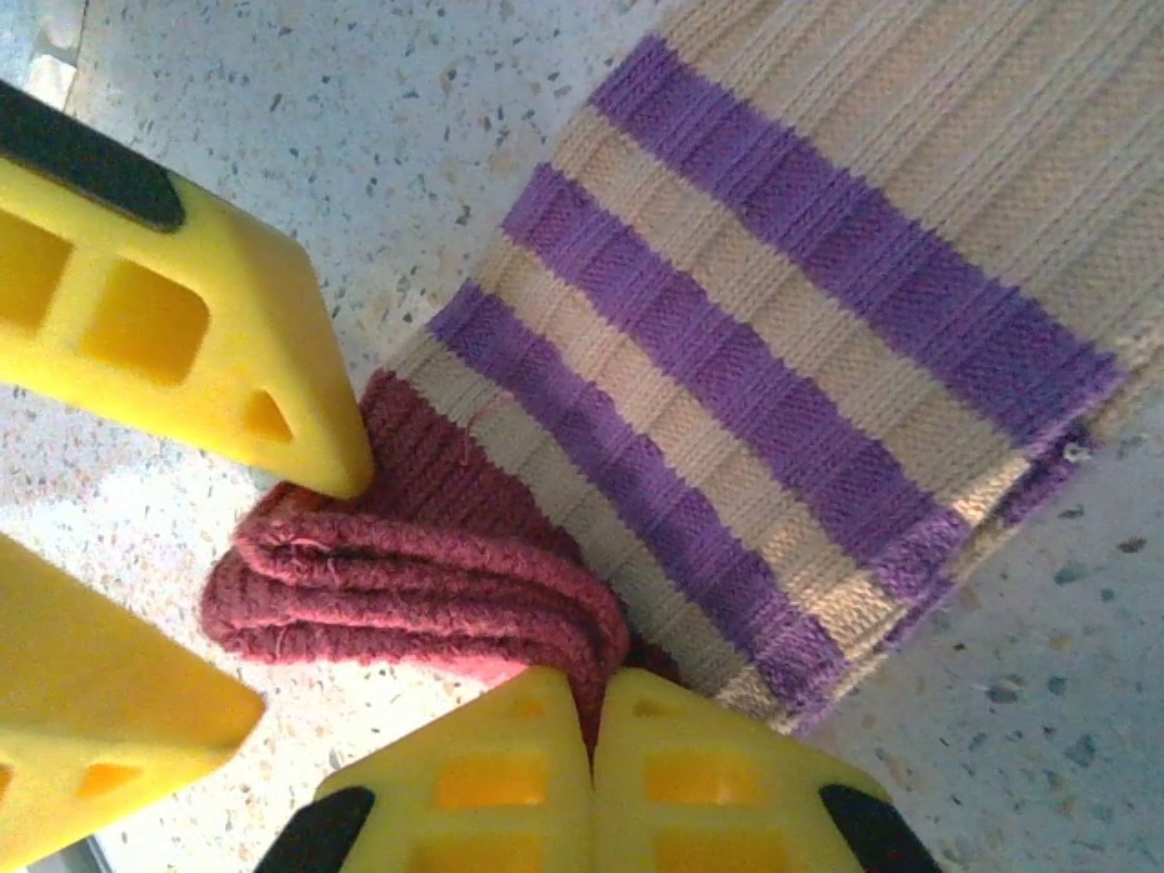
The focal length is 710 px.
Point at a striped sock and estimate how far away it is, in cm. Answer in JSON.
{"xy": [782, 310], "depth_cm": 9.2}
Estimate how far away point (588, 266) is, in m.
0.105
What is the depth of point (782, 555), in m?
0.090
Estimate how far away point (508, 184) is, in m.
0.121
